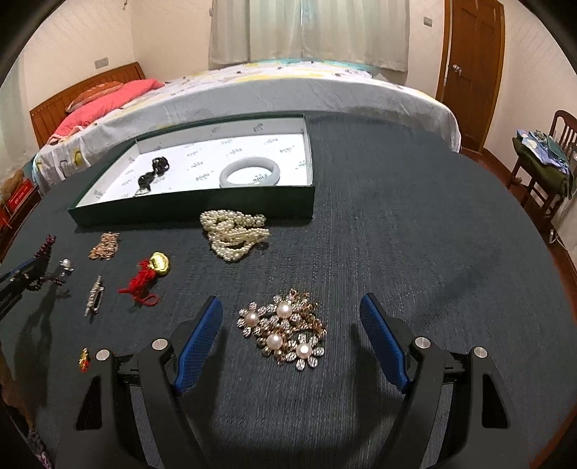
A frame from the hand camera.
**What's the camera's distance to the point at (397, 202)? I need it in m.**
0.211 m

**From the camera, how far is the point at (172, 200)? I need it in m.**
0.176 m

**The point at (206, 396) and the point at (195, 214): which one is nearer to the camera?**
the point at (206, 396)

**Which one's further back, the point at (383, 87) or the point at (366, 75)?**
the point at (366, 75)

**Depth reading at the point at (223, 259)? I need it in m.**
0.167 m

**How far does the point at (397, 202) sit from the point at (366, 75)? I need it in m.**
1.444 m

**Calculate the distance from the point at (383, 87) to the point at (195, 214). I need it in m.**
0.521 m

